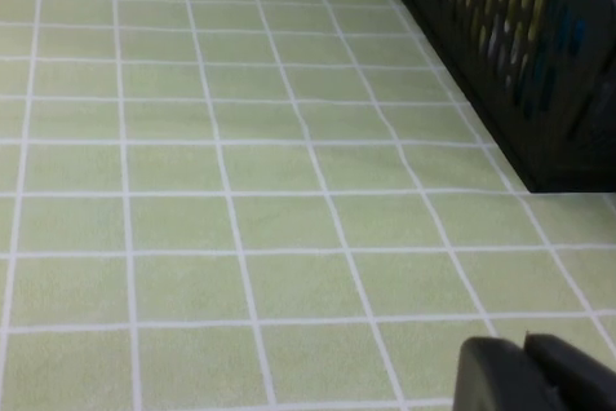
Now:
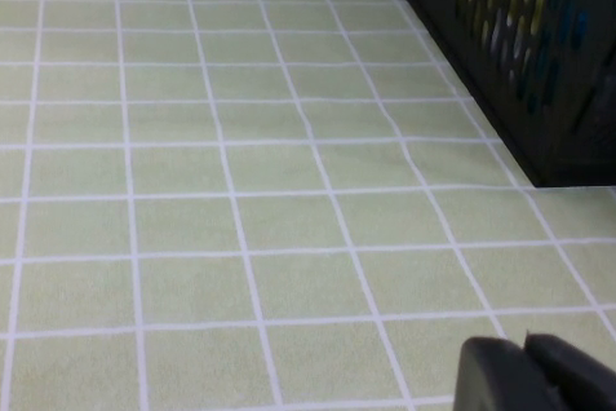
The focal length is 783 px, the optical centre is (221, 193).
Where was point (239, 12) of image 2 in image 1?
[237, 12]
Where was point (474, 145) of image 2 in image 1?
[470, 149]
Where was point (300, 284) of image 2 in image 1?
[295, 285]
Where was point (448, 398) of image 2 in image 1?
[442, 401]
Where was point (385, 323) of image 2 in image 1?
[379, 325]
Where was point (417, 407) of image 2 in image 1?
[411, 409]
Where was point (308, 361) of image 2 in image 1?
[302, 361]
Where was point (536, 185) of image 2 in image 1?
[531, 190]
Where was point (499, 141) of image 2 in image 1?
[494, 146]
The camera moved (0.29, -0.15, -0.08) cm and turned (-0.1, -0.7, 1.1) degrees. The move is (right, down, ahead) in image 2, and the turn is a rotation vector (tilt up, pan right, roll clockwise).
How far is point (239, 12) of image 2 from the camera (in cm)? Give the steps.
Same point in image 1: (237, 12)
Lens distortion: small
With the camera's turn undone = (237, 12) rotated by (0.1, 0.7, -1.1) degrees = (243, 10)
Disparity in x = 243 − 239 = 4 px, too small to triangulate
Depth ≈ 53.0 cm
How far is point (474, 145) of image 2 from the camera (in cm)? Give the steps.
Same point in image 1: (470, 149)
Lens distortion: small
With the camera's turn undone = (470, 149) rotated by (0.1, 0.7, -1.1) degrees = (480, 143)
Disparity in x = 480 − 474 = 6 px, too small to triangulate
Depth ≈ 43.0 cm
